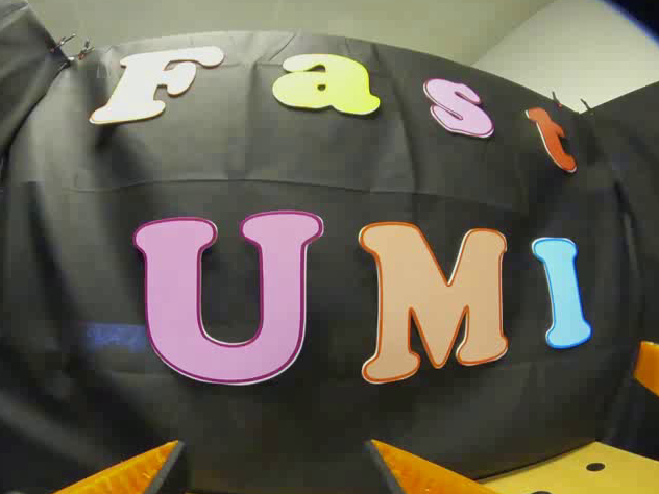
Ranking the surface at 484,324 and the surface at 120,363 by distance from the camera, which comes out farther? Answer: surface at 484,324
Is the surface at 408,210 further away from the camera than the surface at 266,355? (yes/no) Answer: Yes.
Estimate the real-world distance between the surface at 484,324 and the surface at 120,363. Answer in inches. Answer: 26.4
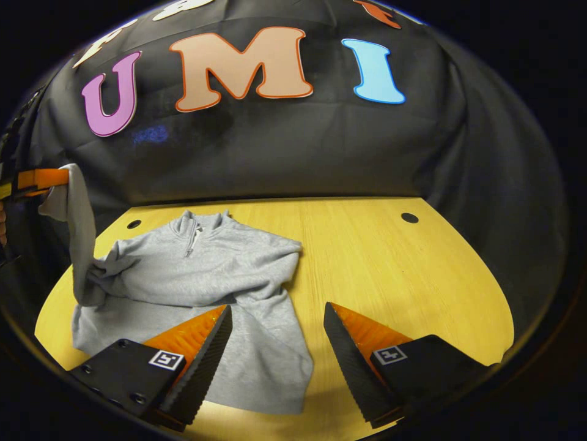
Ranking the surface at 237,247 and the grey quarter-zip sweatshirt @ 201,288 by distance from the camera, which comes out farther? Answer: surface at 237,247
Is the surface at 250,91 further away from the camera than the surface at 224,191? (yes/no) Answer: No.
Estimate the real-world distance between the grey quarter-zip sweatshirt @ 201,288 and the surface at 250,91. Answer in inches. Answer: 20.9
